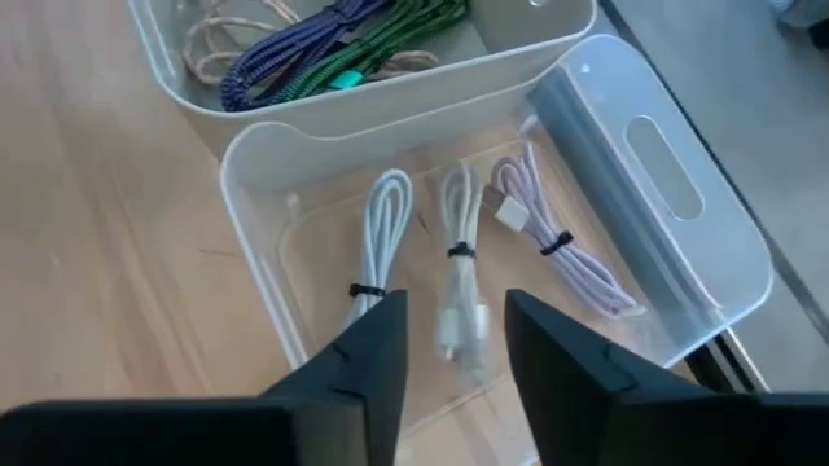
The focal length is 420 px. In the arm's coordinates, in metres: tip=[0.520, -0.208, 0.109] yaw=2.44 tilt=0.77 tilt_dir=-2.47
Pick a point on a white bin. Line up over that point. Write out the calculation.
White bin: at (429, 86)
Going straight down, the gripper lands at: (402, 351)
Gap right in the image ≈ -0.003 m
Gap up in the image ≈ 0.095 m
Image right, in the arm's axes = (cos(yaw), sin(yaw)) = (cos(2.44), sin(2.44)) = (-0.764, 0.645)
Image up, in the arm's axes = (-sin(yaw), cos(yaw)) = (-0.645, -0.764)
Move = gap right × image right + gap up × image up = -0.003 × (-0.764, 0.645) + 0.095 × (-0.645, -0.764) = (-0.059, -0.075) m
New position = tip + move = (0.520, -0.208) + (-0.059, -0.075) = (0.461, -0.283) m
Distance to move = √((-0.059)² + (-0.075)²) = 0.095 m
Lined up before moving (within 0.02 m)? 0.095 ≥ 0.02, so no
